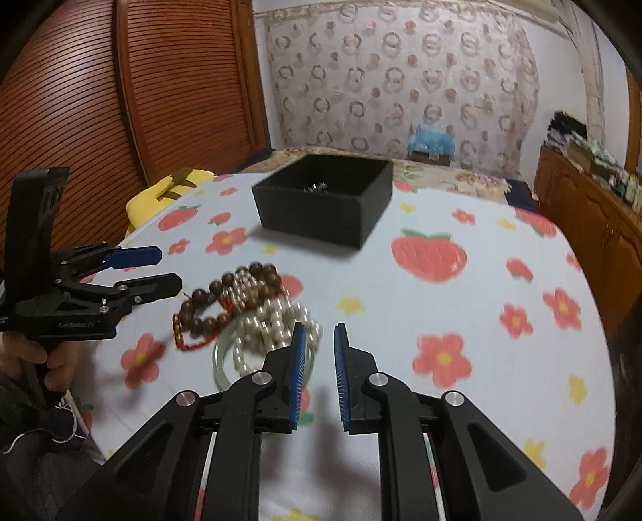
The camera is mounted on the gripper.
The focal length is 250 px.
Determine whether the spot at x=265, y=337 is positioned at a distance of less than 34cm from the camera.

Yep

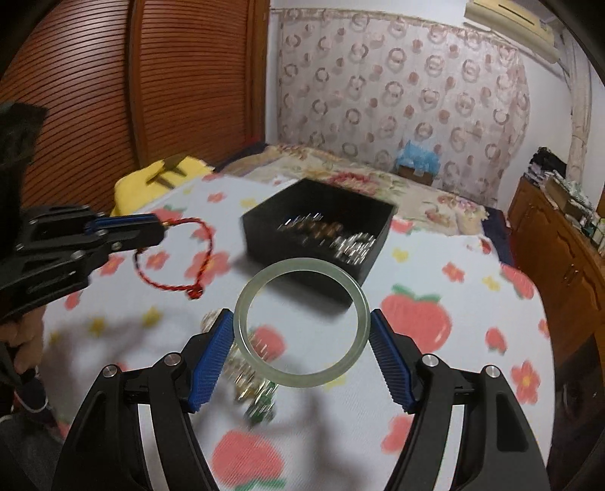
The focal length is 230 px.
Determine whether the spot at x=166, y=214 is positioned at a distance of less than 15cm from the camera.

Nope

